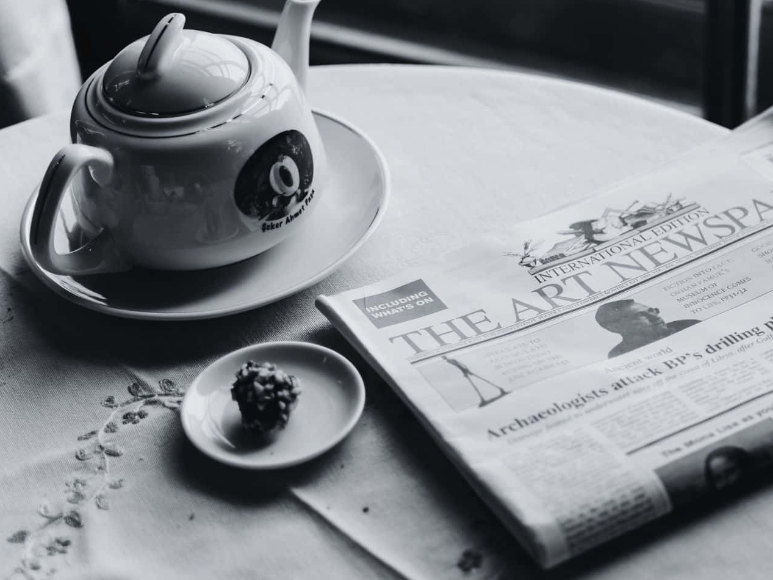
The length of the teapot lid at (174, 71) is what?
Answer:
6.1 centimetres
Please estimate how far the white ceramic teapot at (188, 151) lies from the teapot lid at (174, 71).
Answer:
3.4 centimetres
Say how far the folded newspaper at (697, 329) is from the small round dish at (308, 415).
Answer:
16.2 centimetres
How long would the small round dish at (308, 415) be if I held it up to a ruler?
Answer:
7.5 centimetres
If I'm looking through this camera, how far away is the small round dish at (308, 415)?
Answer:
63.3 centimetres
